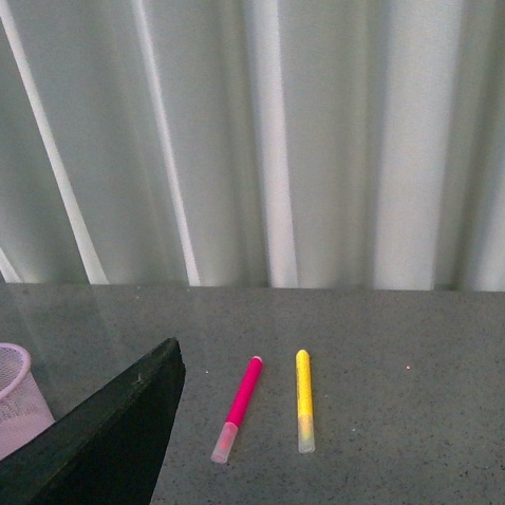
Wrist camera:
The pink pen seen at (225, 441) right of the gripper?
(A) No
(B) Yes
(A) No
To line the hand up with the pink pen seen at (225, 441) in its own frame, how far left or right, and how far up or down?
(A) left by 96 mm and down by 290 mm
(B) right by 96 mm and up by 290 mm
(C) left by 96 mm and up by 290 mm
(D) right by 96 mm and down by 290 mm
(A) left by 96 mm and down by 290 mm
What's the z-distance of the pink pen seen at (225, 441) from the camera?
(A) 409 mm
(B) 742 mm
(A) 409 mm
